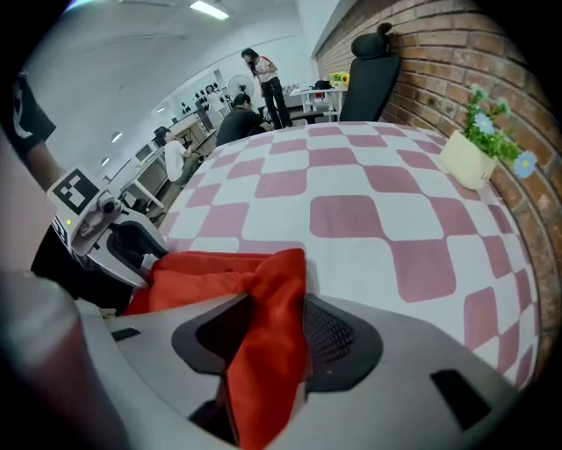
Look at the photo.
Input: Can you see whether the spot at (198, 219) or the spot at (366, 170) is farther from the camera?
Output: spot at (198, 219)
Input: Can you measure the spot at (366, 170) to the spot at (213, 131) in mm? Roughly is fine.
Output: 4585
Input: From where this photo was taken, how far away is the spot at (372, 239) in mm? Roughly is fine.
Output: 124
Input: Need the camera-distance difference: the spot at (212, 129) minus the spot at (279, 256). Report lengths in mm. Roughly is fine.
Output: 3027
Input: Relative to the camera, is the spot at (213, 131) farther off than the spot at (281, 337)? Reply YES or NO.
Output: YES
Input: How far apart, point to point, are the spot at (198, 219) and the spot at (279, 256) in mm? Roughly is fine.
Output: 170
